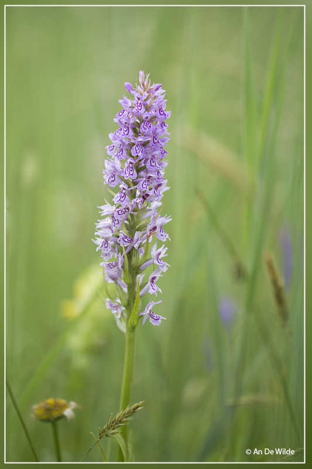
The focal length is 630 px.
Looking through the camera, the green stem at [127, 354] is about 23.6 centimeters away.
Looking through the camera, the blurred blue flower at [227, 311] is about 33.9 centimeters away.
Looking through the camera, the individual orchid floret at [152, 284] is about 23.8 centimeters away.
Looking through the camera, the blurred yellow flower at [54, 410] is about 26.5 centimeters away.
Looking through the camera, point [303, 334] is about 30.1 centimeters away.
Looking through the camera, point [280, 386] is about 31.0 centimeters away.
